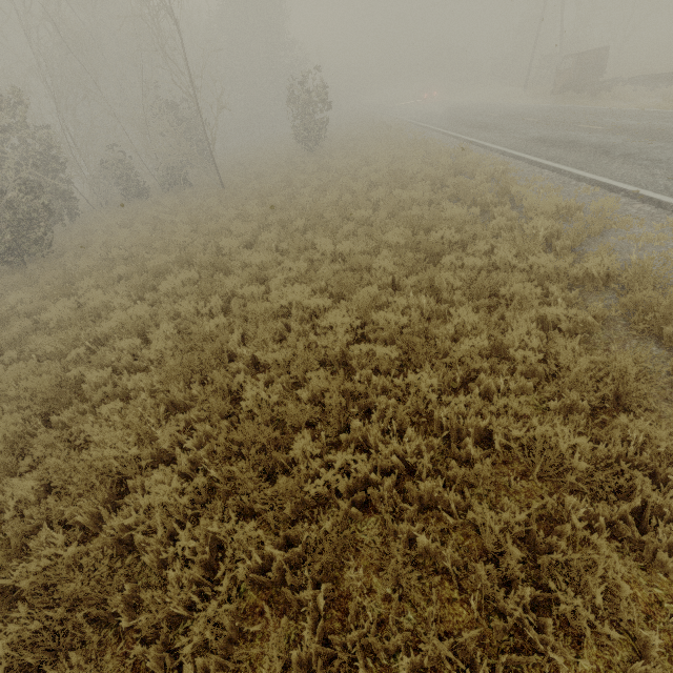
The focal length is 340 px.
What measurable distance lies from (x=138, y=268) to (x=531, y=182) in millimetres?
12534

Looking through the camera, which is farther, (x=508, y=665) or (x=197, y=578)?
(x=197, y=578)

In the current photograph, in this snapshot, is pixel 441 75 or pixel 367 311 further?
pixel 441 75

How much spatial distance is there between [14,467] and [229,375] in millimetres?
3278

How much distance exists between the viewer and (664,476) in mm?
3176

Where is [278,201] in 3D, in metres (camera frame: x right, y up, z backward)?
(-2.42, 5.61, -13.97)

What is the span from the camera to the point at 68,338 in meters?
7.18

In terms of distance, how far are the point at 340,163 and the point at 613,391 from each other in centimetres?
1740

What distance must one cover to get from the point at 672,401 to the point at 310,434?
4351 mm

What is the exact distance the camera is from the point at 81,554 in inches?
145

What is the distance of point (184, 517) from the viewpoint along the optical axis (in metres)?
3.78

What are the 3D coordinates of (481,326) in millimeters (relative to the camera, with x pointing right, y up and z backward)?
(2127, 147, -4949)

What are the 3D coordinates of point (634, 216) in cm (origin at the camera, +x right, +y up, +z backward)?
(670, 271, -756)

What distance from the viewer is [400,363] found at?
208 inches

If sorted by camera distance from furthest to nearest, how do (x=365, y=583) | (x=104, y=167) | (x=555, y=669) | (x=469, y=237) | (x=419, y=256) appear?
(x=104, y=167) > (x=469, y=237) > (x=419, y=256) > (x=365, y=583) > (x=555, y=669)

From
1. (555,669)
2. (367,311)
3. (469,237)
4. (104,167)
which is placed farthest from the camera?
(104,167)

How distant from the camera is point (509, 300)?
227 inches

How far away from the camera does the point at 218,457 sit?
15.0 feet

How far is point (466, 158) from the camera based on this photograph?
500 inches

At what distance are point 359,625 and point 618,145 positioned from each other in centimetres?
1533

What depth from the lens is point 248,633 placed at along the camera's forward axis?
9.79 ft

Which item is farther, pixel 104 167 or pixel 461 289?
pixel 104 167
